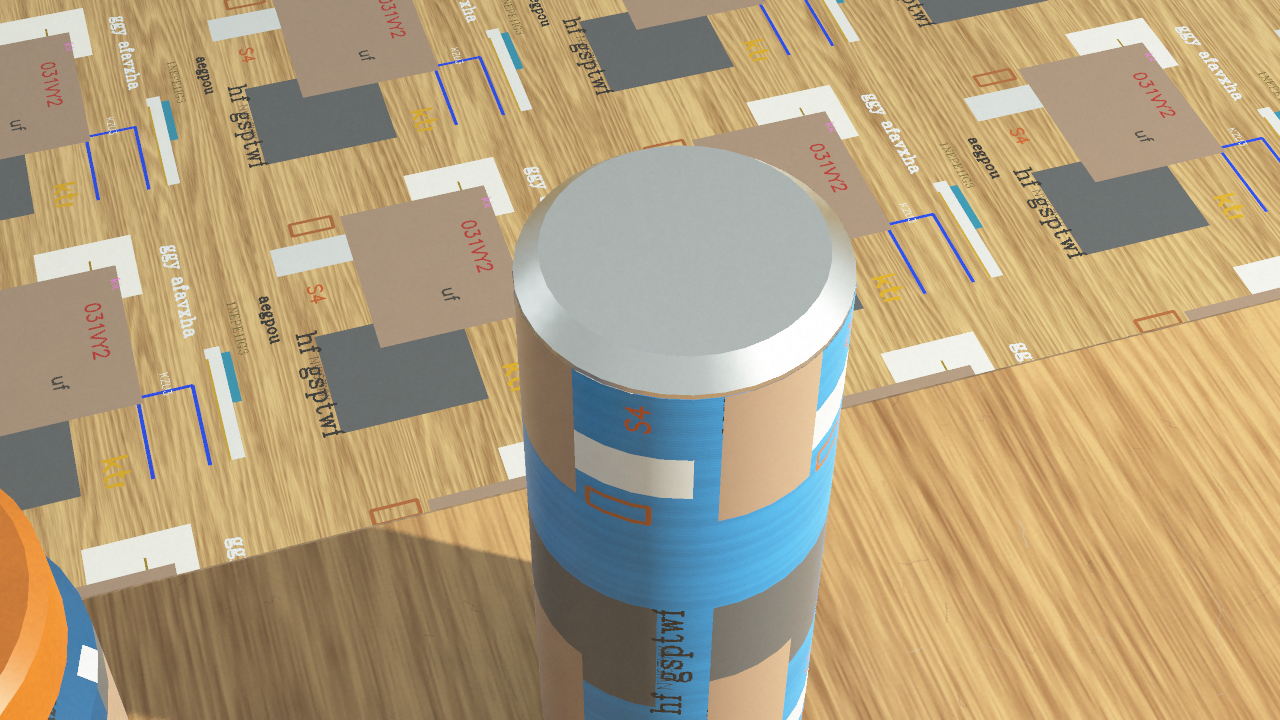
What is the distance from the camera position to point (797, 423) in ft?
0.98

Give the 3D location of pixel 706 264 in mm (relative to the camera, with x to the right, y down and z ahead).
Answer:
(10, -14, 295)

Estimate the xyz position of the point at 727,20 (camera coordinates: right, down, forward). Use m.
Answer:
(0.073, -0.283, 1.627)

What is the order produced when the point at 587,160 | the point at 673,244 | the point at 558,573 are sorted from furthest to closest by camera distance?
1. the point at 587,160
2. the point at 558,573
3. the point at 673,244

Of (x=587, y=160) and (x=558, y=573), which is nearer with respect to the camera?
(x=558, y=573)

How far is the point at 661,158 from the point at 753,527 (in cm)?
6.1

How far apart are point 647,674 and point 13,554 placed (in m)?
0.13

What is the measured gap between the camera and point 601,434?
295 mm

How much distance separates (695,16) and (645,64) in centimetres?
7.4

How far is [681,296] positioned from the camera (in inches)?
11.43

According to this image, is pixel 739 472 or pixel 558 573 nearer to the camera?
pixel 739 472

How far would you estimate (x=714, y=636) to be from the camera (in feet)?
1.09

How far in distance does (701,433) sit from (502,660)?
0.13 m

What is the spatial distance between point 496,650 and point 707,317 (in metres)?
0.14

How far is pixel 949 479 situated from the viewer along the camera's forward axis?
437 millimetres

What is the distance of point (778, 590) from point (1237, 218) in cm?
122.9

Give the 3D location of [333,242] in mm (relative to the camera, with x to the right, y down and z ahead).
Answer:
(-229, -88, 1455)

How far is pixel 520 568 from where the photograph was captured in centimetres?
42.1

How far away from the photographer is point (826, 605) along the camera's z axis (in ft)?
1.36

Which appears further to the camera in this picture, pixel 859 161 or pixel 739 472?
pixel 859 161

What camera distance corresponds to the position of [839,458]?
44.1 cm

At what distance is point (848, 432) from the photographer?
0.45 metres

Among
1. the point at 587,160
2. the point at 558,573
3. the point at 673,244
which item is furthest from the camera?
the point at 587,160
